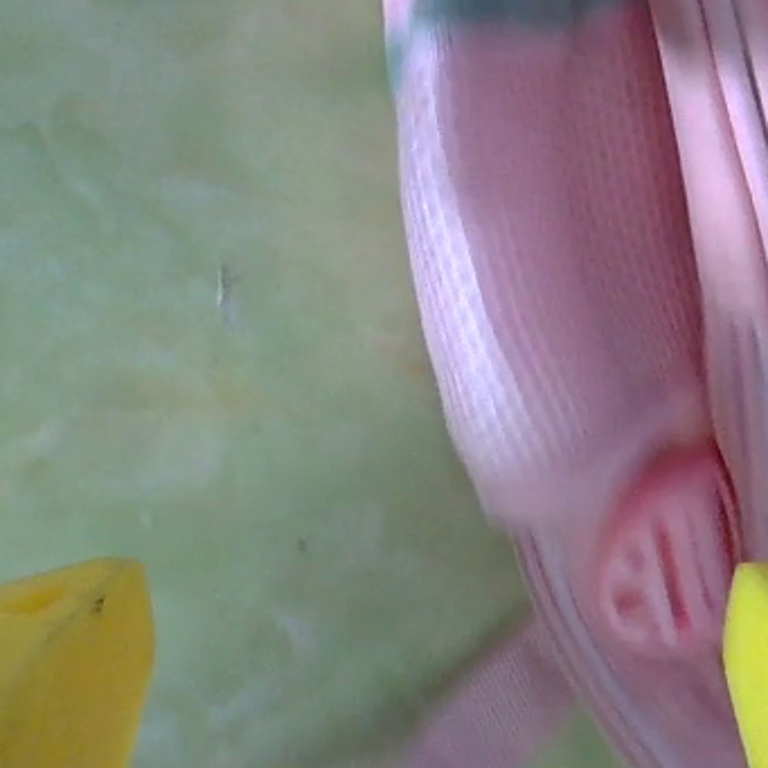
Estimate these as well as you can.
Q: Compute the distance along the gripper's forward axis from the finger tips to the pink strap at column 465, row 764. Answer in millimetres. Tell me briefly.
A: Estimated 44 millimetres.
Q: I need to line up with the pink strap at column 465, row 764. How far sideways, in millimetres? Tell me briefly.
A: For the pink strap at column 465, row 764: 6 millimetres right.
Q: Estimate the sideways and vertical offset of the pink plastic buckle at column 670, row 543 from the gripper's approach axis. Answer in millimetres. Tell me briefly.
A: Move the gripper 43 millimetres right and 50 millimetres down.
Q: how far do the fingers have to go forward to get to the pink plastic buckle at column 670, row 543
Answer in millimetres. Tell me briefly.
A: About 50 millimetres.
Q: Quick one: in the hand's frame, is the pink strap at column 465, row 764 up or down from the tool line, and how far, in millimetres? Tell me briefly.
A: You'd move 109 millimetres down.
